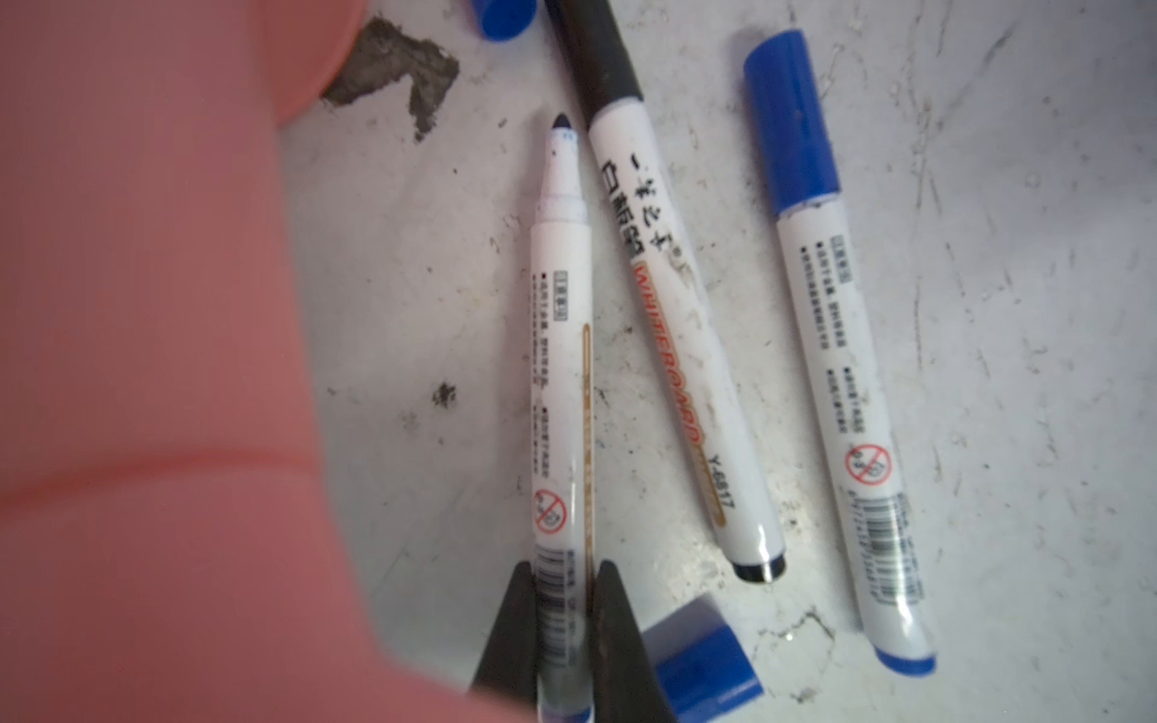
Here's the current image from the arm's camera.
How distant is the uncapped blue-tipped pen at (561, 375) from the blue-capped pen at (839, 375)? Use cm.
It's about 6.2 cm.
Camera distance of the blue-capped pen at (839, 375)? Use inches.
Somewhere near 3.5 in.
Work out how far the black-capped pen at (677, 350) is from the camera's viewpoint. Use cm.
It's about 8.9 cm away.
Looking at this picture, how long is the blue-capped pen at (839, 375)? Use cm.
Around 13.7 cm long.
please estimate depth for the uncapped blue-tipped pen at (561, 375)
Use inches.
It's about 3.3 in away.
